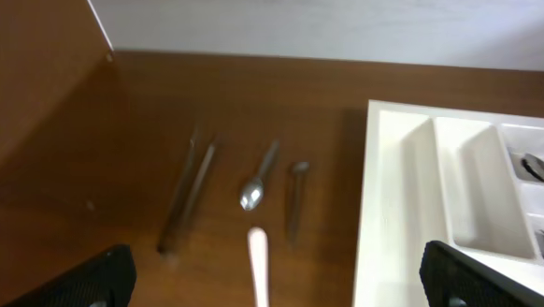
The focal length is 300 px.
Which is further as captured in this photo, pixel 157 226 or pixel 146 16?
pixel 146 16

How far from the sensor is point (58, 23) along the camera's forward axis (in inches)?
22.42

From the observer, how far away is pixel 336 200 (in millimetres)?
408

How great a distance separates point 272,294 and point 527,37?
23.40 inches

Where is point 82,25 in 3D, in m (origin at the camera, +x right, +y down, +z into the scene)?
(-0.386, -0.260, 0.622)

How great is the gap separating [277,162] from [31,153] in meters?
0.41

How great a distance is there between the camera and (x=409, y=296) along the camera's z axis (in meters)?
0.33

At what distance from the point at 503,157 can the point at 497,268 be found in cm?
15.1

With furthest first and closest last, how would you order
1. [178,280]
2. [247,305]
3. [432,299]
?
[178,280] > [247,305] > [432,299]

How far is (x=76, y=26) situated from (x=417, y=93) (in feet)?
2.20

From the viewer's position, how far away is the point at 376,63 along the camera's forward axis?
599mm

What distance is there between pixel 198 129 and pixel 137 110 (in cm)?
13.6

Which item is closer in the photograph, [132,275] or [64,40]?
[132,275]

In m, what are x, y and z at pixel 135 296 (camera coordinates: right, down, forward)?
(-0.156, 0.163, 0.349)

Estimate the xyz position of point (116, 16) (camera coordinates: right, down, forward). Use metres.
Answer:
(-0.330, -0.290, 0.645)

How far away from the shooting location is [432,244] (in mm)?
89

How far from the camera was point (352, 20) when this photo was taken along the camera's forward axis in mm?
549

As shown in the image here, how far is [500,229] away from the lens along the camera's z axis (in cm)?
34.9

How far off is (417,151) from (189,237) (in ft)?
1.13

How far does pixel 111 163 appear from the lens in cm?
48.4

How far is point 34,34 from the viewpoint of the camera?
529 millimetres

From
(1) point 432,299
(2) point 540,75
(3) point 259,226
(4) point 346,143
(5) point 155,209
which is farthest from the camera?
(2) point 540,75

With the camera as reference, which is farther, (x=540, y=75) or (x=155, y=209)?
(x=540, y=75)
